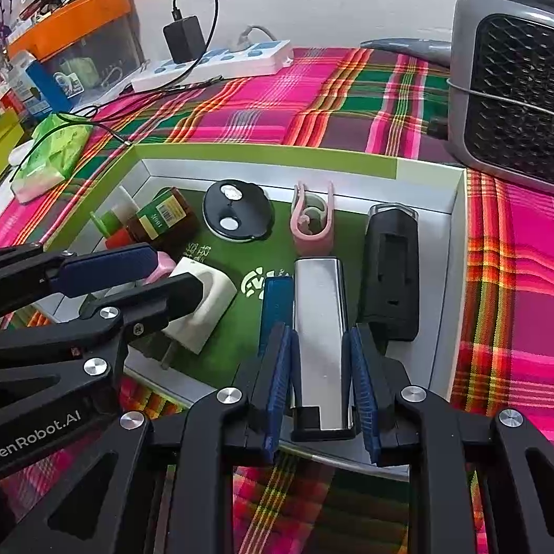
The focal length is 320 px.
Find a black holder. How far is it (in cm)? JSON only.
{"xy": [389, 278], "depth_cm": 13.5}
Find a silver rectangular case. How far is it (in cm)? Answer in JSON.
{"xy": [321, 336], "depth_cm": 12.0}
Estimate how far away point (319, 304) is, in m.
0.128
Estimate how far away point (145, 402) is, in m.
0.133
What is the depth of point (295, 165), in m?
0.187
